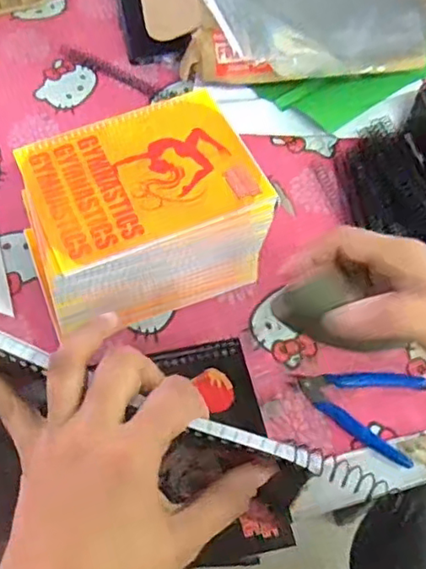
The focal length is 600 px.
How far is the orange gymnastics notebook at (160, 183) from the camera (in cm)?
54.3
